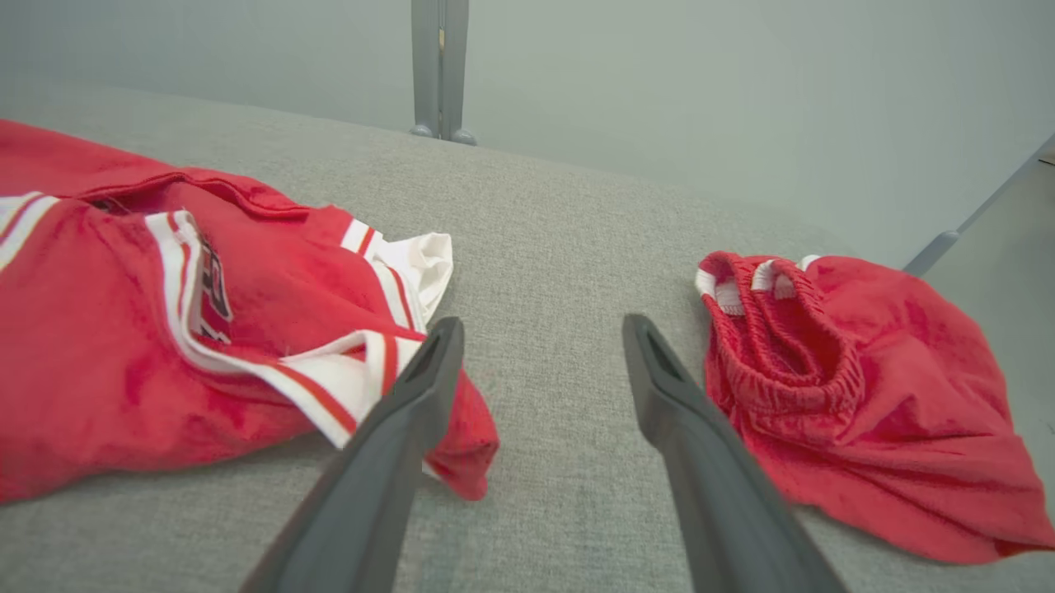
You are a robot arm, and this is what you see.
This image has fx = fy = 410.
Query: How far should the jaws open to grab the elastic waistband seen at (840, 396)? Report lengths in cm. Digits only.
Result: 5.1
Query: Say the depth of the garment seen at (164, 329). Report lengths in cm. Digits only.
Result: 13.6
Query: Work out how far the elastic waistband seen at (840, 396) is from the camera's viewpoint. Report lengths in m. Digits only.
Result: 0.153
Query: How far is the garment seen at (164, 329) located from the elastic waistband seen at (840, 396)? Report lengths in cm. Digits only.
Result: 24.8
